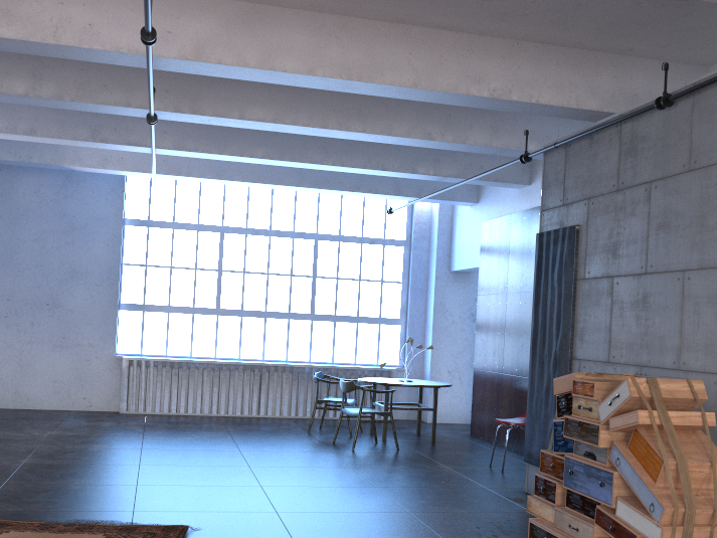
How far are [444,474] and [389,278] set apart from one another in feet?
19.6

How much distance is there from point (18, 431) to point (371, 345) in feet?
19.3

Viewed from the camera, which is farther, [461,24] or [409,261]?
[409,261]

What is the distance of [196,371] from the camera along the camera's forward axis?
1384cm

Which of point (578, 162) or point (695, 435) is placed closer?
point (695, 435)

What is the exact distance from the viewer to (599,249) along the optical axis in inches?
292

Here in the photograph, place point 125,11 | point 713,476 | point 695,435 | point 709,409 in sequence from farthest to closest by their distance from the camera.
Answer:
point 125,11, point 709,409, point 695,435, point 713,476

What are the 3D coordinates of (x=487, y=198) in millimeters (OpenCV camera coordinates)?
(1894, -1032, 13144)

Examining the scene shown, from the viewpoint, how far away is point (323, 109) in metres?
9.00

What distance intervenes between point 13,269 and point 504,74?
8952mm

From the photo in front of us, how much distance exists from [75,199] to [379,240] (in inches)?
190

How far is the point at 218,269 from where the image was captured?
46.9 ft

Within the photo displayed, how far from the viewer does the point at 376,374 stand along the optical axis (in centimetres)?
1443

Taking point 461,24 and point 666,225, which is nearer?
point 666,225

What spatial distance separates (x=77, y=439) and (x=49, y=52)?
5.19 meters

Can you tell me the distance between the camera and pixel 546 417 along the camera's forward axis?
26.4ft

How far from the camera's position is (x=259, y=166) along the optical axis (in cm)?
1281

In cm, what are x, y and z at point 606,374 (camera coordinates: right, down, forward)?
(174, 74, 617)

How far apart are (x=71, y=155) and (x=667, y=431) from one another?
9467 mm

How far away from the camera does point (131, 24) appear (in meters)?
6.84

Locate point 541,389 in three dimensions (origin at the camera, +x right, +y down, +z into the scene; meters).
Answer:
(1.71, 1.13, 8.23)

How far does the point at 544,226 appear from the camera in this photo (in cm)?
854

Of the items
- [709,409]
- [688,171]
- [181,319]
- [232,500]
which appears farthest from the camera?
[181,319]
